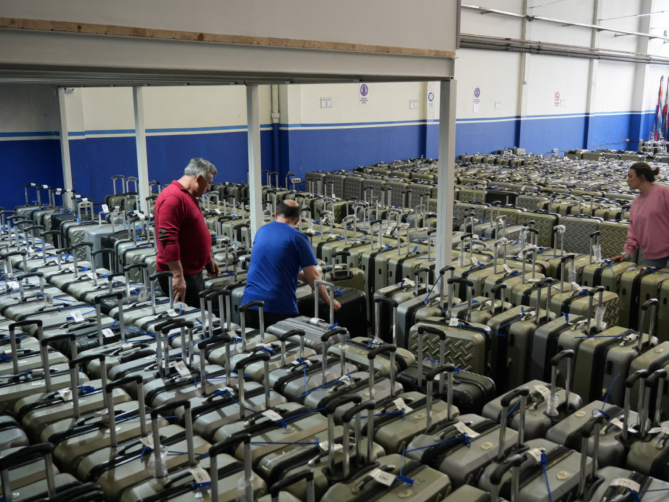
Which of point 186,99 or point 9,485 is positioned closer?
point 9,485

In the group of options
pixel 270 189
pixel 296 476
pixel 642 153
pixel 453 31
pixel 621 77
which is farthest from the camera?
pixel 621 77

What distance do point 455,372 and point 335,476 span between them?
133 centimetres

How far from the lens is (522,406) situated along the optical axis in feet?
8.63

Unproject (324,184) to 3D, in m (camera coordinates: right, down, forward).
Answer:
(-0.20, -1.32, 11.90)

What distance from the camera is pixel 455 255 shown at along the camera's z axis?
5895 mm

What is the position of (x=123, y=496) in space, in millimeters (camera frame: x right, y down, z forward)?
(-818, 953, 2353)

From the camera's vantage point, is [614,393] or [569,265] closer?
[614,393]

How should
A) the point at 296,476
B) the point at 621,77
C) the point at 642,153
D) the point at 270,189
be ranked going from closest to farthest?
the point at 296,476 < the point at 270,189 < the point at 642,153 < the point at 621,77

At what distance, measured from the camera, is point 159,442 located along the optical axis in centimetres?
247

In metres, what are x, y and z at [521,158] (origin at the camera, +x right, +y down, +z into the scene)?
(4.95, -2.45, 15.75)

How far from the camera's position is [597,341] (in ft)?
13.0

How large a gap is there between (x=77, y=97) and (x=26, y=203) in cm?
190

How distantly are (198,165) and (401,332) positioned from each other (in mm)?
2133

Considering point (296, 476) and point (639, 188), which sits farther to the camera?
point (639, 188)

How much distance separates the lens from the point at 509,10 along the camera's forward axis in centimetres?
1724

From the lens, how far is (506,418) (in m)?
2.84

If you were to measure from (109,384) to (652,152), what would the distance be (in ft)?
65.9

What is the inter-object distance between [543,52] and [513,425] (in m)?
18.1

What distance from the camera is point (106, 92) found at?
10.3 m

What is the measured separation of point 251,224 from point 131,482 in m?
3.60

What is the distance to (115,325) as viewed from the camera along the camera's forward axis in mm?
4140

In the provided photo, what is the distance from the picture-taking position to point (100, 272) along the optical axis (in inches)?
210
